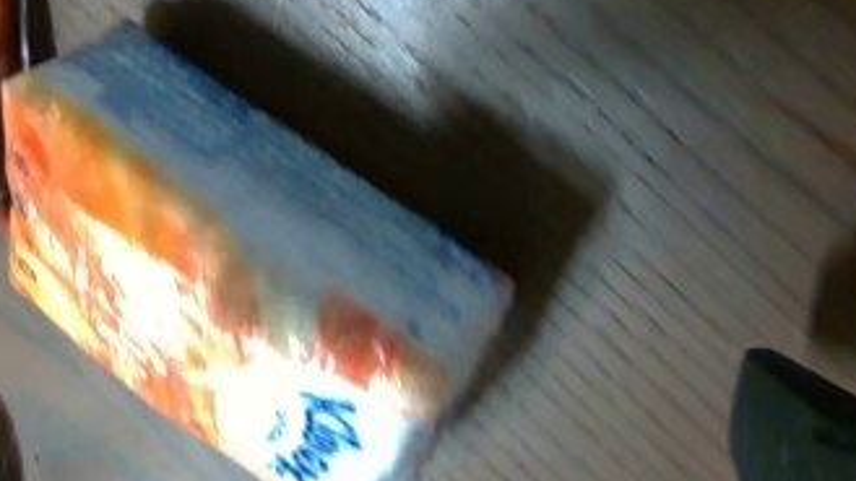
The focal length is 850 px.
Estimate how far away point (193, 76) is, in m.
0.129
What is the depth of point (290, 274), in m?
0.109
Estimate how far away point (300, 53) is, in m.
0.124
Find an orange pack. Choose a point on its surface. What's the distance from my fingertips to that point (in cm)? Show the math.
Where the fingertips would meet: at (344, 444), depth ≈ 9.5 cm
Orange pack: at (287, 310), depth ≈ 10.8 cm
Ahead = object depth - fingertip depth = 10.8 - 9.5 = 1.3 cm
Right of the fingertips ≈ -0.7 cm
Down from the fingertips ≈ -1.2 cm
Distance = √(ahead² + right² + down²) = √(1.3² + (-0.7)² + (-1.2)²) = 1.9 cm
